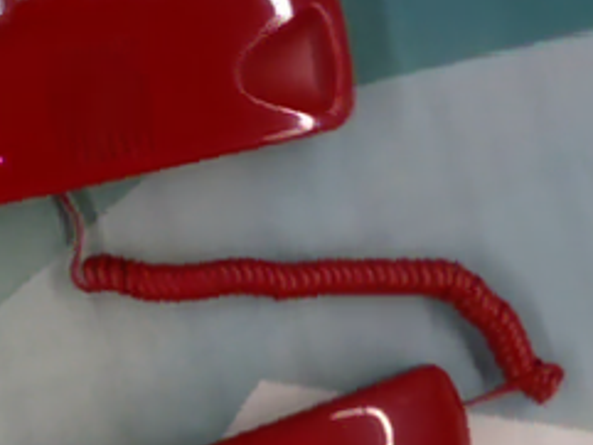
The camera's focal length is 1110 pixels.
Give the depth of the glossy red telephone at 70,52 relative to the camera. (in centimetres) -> 39.1 centimetres
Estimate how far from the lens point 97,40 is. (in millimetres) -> 394 millimetres
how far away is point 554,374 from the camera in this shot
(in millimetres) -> 463 millimetres
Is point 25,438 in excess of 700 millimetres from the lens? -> no
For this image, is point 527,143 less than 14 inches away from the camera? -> no
